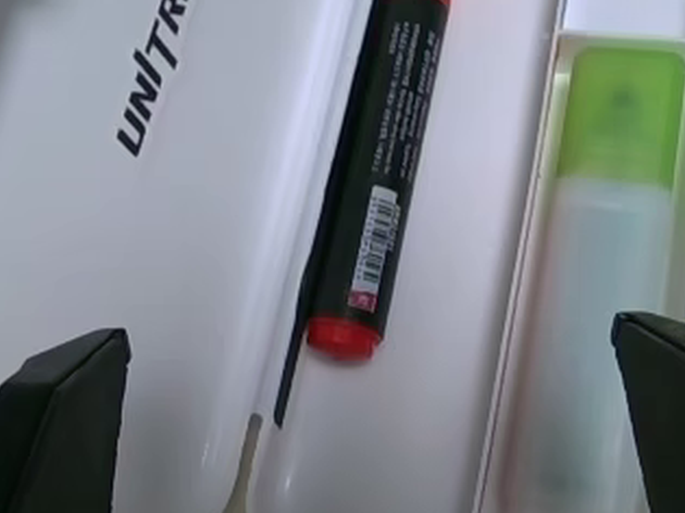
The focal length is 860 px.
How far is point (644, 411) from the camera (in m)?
0.11
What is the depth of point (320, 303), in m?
0.19
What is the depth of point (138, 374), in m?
0.17
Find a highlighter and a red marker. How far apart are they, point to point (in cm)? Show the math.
Highlighter: pixel (588, 294), depth ~ 18.7 cm
Red marker: pixel (375, 135), depth ~ 20.1 cm
Offset in the image plane ~ 5.9 cm
Depth offset = 20.1 - 18.7 = 1.4 cm
Straight-line distance = sqrt(offset in the image plane**2 + depth offset**2) = sqrt(5.9**2 + 1.4**2) = 6.1 cm
